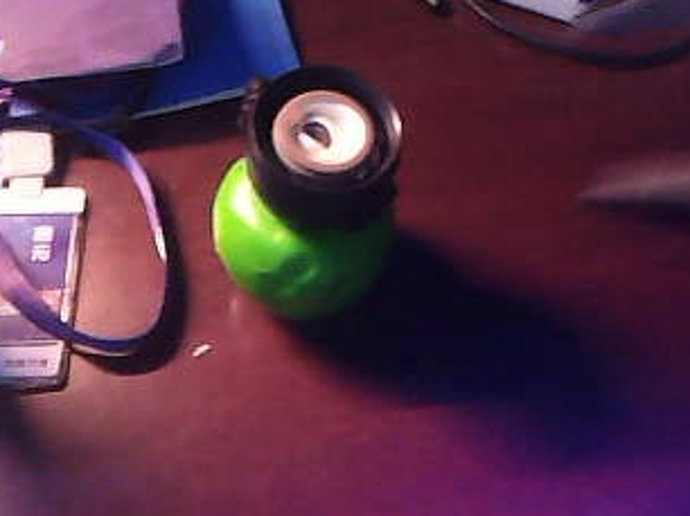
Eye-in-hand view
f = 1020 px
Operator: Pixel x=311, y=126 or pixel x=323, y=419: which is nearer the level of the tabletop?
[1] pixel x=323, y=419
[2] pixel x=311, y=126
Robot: [1] pixel x=323, y=419
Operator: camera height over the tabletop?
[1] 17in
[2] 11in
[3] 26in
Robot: [1] 17in
